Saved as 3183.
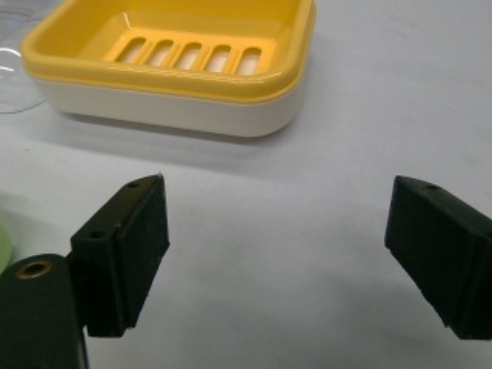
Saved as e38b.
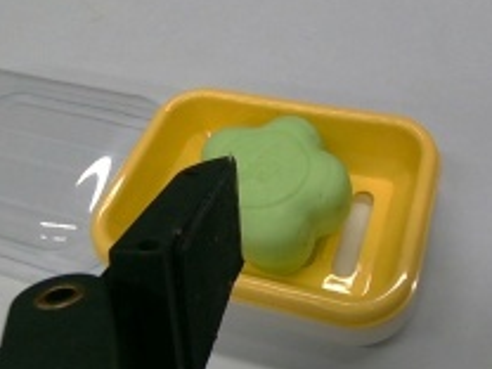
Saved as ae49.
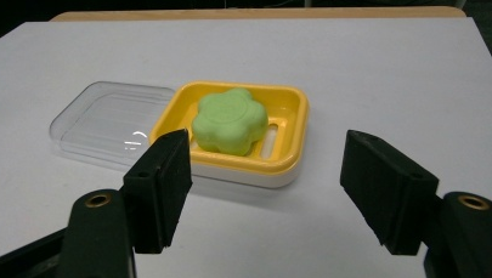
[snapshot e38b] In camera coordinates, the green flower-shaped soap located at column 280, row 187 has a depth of 19.5 cm.
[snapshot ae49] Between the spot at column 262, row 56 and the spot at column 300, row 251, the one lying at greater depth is the spot at column 262, row 56.
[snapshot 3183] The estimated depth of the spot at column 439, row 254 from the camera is 7.5 cm.
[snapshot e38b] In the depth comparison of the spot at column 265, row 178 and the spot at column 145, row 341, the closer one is the spot at column 145, row 341.
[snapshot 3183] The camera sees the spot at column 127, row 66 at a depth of 13.7 cm.
